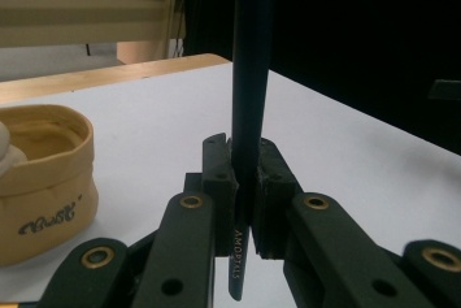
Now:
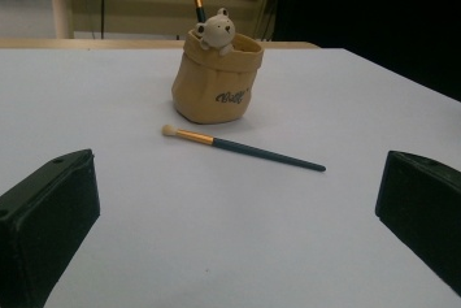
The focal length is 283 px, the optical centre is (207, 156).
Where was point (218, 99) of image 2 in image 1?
[25, 231]
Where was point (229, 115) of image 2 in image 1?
[59, 238]
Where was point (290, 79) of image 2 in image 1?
[179, 123]
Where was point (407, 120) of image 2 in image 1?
[316, 157]
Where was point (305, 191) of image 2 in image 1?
out of view
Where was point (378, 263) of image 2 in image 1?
out of view
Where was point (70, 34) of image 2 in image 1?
out of view
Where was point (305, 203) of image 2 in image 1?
out of view
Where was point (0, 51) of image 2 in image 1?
out of view
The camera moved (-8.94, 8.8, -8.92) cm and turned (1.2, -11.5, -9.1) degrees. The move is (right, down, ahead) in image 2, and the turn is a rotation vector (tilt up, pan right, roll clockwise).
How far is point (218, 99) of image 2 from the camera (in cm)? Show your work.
Match in image 1: (25, 231)
Lens distortion: small
Corrected for the turn = (25, 231) rotated by (-1.2, 11.5, 9.1) degrees = (88, 207)
Parallax in x = 88 - 218 = -130 px
Pixels from centre = 88 - 207 = -119 px
Depth = (focal length * move right - pixels from centre * move ahead) / parallax = (283 * (-8.94) - (-119) * (-8.92)) / (-130) = (-2530.02 - 1061.48) / (-130) = -3591.5 / (-130) = 27.6 cm
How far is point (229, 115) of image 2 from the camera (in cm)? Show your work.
Match in image 1: (59, 238)
Lens distortion: small
Corrected for the turn = (59, 238) rotated by (-1.2, 11.5, 9.1) degrees = (114, 219)
Parallax in x = 114 - 229 = -115 px
Pixels from centre = 114 - 207 = -93 px
Depth = (focal length * move right - pixels from centre * move ahead) / parallax = (283 * (-8.94) - (-93) * (-8.92)) / (-115) = (-2530.02 - 829.56) / (-115) = -3359.58 / (-115) = 29.2 cm
